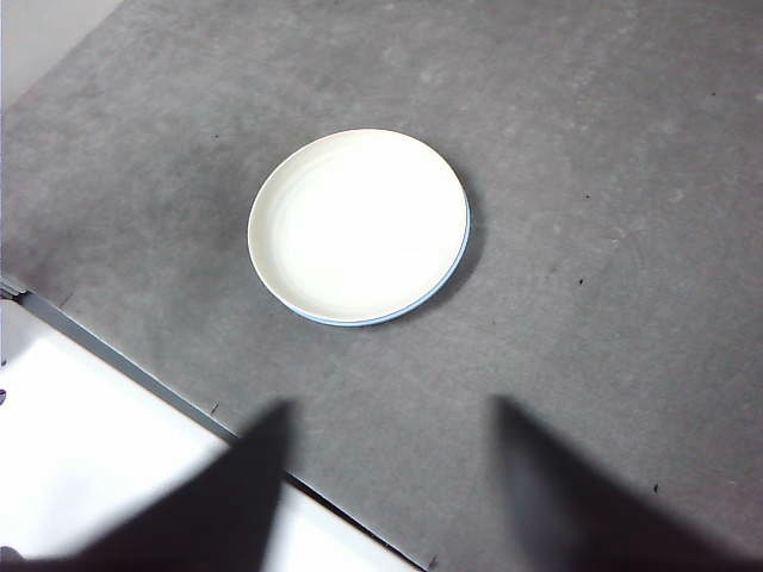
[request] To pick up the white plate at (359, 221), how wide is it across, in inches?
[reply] Around 8.0 inches
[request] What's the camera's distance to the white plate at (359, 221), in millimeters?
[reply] Around 511 millimeters
